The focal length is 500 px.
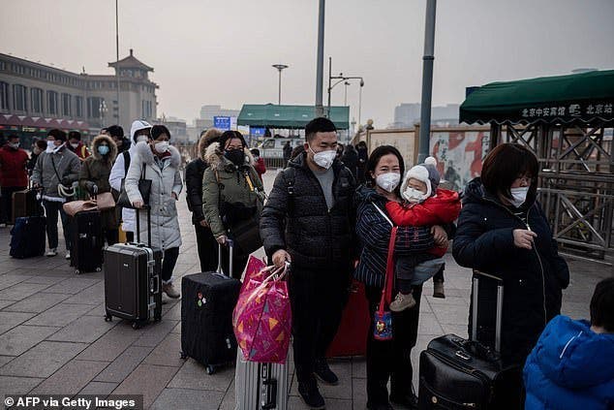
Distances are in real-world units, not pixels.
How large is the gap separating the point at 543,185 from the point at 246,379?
763 centimetres

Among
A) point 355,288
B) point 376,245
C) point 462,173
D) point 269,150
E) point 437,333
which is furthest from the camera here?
point 269,150

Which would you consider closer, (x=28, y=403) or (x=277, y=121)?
(x=28, y=403)

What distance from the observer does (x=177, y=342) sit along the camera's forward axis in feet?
14.4

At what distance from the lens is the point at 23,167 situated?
32.6ft

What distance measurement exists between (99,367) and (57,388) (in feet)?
1.24

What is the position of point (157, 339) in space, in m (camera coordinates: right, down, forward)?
(-1.34, 1.21, 4.46)

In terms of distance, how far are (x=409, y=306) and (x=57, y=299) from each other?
4.26 m

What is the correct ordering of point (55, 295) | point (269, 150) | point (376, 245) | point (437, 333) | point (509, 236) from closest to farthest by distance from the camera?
point (509, 236)
point (376, 245)
point (437, 333)
point (55, 295)
point (269, 150)

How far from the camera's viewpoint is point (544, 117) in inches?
304

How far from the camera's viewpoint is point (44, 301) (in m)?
5.41

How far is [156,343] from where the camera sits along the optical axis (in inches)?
172

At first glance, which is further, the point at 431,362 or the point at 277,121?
the point at 277,121

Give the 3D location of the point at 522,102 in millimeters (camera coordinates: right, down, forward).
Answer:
(3451, -1644, 7949)

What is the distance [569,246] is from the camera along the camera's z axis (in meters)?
8.80

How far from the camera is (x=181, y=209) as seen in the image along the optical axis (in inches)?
519

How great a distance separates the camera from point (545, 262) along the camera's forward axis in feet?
8.30

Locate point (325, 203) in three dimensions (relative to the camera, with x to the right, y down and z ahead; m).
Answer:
(0.12, -0.01, 3.26)

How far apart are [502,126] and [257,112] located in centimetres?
3311

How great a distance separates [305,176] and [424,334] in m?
2.29

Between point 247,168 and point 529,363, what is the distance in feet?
10.6

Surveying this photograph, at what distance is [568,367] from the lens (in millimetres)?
1847

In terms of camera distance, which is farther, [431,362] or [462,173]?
[462,173]
